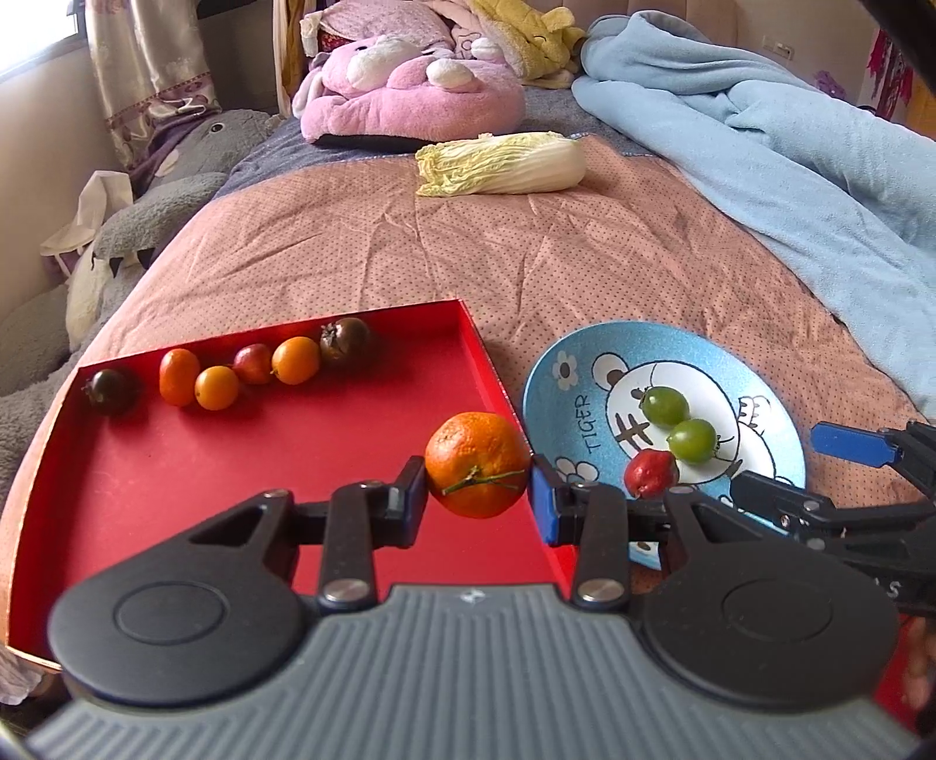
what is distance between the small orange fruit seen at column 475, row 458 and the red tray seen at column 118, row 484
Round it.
0.27m

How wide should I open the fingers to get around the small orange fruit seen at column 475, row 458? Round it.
0.03m

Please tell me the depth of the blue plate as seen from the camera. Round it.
0.29m

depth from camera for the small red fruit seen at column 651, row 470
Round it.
0.23m

